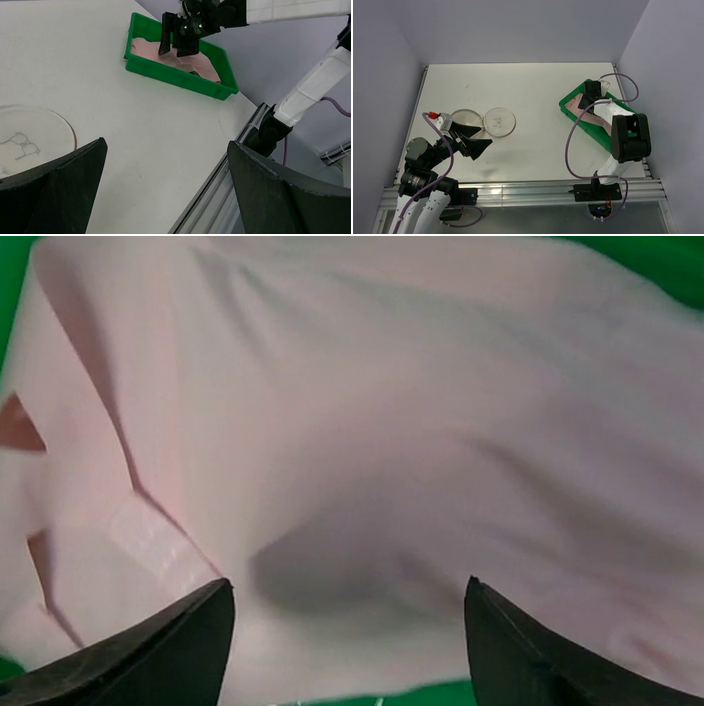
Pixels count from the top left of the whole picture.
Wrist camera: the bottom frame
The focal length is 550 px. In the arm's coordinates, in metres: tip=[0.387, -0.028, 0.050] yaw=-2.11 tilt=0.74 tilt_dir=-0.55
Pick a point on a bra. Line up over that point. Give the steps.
Bra: at (397, 403)
Where the gripper would land: (349, 574)
Offset right in the image ≈ 0.014 m
Offset up in the image ≈ 0.052 m
Image right, in the arm's axes = (cos(yaw), sin(yaw)) = (cos(-2.11), sin(-2.11)) = (-0.513, -0.858)
Image up, in the arm's axes = (-sin(yaw), cos(yaw)) = (0.858, -0.513)
Move = offset right * image right + offset up * image up = 0.014 * (-0.513, -0.858) + 0.052 * (0.858, -0.513) = (0.037, -0.039) m
New position = tip + move = (0.387, -0.028) + (0.037, -0.039) = (0.424, -0.067) m
Distance to move = sqrt(0.037^2 + (-0.039)^2) = 0.054 m
Lined up before the move (within 0.02 m)? 0.054 >= 0.02, so no
